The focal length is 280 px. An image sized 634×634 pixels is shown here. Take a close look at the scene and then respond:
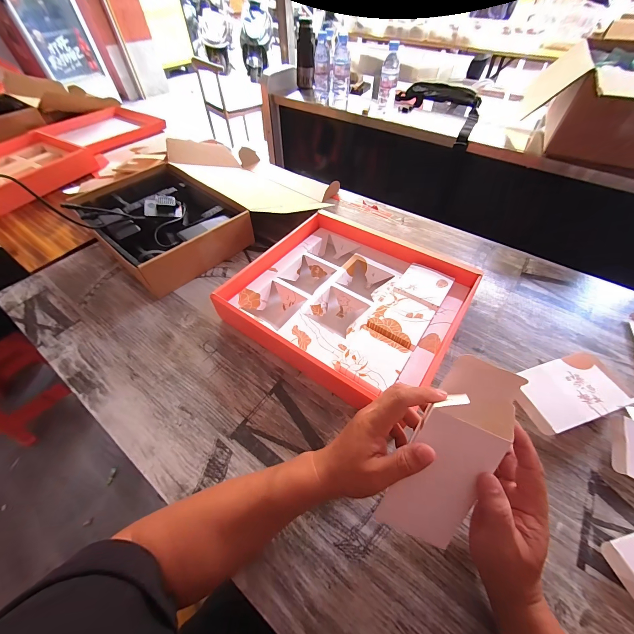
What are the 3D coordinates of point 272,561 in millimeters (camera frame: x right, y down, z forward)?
(-51, 281, 321)

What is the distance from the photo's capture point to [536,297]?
0.570 m

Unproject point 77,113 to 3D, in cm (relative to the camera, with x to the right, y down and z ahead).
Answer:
(-109.2, -92.7, 126.9)

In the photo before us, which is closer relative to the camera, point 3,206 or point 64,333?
point 64,333

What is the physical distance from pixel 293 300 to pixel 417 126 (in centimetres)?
86.0

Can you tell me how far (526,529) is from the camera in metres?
0.256

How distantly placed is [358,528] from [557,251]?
152.8 cm

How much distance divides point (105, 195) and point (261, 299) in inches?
20.66

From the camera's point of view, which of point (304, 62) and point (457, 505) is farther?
point (304, 62)

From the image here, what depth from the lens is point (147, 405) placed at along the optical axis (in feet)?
1.428

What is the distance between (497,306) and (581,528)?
35.3cm

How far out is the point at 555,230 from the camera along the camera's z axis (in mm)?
1286

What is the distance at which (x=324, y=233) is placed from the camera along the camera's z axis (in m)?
0.646

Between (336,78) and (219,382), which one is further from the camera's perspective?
(336,78)

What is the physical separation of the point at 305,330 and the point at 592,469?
442 millimetres

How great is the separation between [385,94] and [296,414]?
1071mm

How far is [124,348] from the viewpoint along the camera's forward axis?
50.0cm

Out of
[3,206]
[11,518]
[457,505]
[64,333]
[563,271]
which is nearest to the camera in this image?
[457,505]

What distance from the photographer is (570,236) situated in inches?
47.63

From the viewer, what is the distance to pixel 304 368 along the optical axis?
46.8 cm

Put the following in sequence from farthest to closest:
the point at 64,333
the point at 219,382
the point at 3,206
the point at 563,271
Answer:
the point at 3,206 > the point at 563,271 > the point at 64,333 > the point at 219,382

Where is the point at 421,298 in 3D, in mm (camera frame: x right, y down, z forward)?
(186, -34, 498)

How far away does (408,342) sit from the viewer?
439 mm
